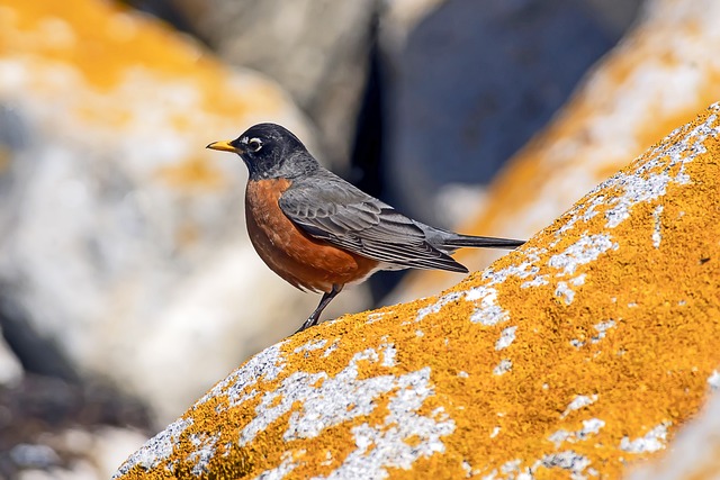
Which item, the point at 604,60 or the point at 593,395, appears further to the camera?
the point at 604,60

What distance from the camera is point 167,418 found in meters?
14.4

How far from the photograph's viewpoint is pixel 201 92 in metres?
15.8

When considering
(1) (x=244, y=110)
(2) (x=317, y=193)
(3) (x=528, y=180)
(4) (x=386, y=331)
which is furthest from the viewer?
(1) (x=244, y=110)

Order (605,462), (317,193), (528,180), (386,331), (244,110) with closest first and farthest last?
(605,462)
(386,331)
(317,193)
(528,180)
(244,110)

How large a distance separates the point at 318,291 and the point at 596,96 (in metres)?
6.73

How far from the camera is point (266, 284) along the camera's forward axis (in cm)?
1537

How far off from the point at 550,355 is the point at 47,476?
9.19 metres

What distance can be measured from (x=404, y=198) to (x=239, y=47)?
3601 mm

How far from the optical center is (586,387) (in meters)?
3.72

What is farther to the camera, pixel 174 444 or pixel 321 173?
pixel 321 173

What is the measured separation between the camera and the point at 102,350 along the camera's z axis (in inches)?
567

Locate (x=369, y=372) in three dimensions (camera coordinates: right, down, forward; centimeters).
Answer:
(4, 53, 419)

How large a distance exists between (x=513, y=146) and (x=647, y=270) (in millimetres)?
10735

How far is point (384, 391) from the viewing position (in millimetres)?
4055

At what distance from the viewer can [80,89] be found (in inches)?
603

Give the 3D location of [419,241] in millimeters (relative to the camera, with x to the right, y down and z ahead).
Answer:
(462, 9, 8219)

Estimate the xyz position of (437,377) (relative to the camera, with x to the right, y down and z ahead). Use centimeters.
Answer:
(29, 52, 400)

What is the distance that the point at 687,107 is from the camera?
1211 cm

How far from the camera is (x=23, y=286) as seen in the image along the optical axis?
14539 mm

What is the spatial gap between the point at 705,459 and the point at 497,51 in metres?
12.9

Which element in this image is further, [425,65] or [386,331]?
[425,65]

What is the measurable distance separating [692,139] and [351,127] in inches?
501
